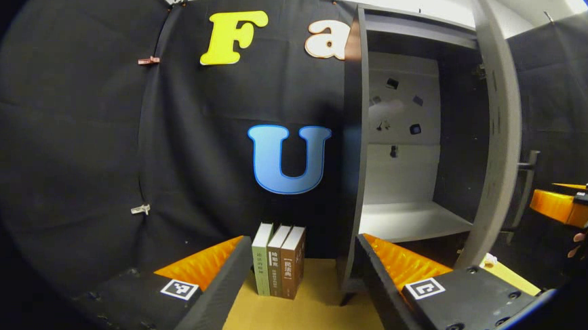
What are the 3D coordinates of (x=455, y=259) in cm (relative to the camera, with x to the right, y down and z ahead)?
(48.3, 35.7, 47.1)

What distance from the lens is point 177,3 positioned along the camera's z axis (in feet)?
2.24

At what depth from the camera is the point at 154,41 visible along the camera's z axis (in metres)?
0.67

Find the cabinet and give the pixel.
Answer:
(353, 160)

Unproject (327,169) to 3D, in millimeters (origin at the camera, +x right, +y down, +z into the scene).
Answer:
(137, 21, 875)

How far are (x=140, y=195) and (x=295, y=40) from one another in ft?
3.28

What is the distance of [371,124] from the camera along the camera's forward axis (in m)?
0.72

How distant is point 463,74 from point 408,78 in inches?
9.11

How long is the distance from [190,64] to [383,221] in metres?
1.00

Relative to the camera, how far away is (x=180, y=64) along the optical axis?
2.474 ft

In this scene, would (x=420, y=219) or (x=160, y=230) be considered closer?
(x=420, y=219)

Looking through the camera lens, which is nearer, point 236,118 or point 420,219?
point 420,219

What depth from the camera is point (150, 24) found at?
1.965 feet

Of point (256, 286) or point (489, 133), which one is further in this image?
point (256, 286)

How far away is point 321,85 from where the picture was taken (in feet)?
2.71

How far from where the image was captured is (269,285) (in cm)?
60.1

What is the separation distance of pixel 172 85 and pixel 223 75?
0.23 meters

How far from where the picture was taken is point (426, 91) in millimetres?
676
